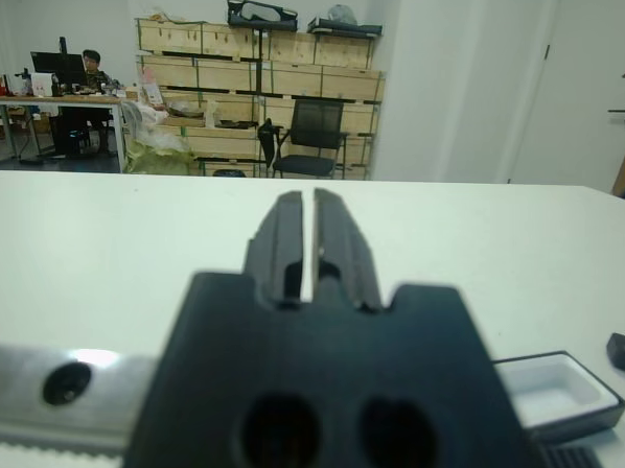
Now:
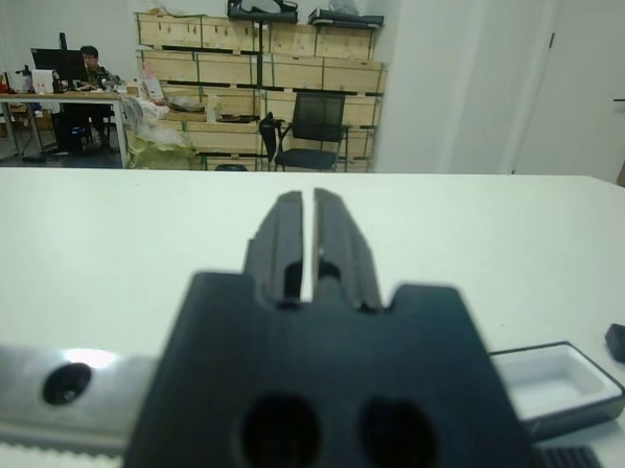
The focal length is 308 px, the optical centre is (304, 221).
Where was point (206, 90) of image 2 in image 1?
[205, 96]
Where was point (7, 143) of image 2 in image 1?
[5, 145]
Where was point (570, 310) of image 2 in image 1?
[566, 319]
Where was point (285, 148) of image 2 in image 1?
[284, 154]
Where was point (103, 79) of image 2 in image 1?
[103, 84]
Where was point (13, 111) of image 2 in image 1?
[11, 113]
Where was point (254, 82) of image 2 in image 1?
[253, 88]
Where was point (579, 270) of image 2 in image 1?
[575, 279]
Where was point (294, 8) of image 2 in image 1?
[293, 17]
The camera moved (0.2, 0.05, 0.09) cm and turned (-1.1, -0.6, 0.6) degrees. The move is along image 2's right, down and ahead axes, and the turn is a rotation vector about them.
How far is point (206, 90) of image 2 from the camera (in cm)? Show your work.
Match in image 1: (205, 96)
Lens distortion: small
With the camera's turn undone = (205, 96) rotated by (1.1, 0.6, -0.6) degrees = (206, 91)
Disparity in y = 91 − 90 = 1 px, too small to triangulate
Depth by eye ≈ 227.8 cm
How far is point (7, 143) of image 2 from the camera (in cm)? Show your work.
Match in image 1: (5, 145)
Lens distortion: too large to triangulate
Depth by eye ≈ 290.2 cm
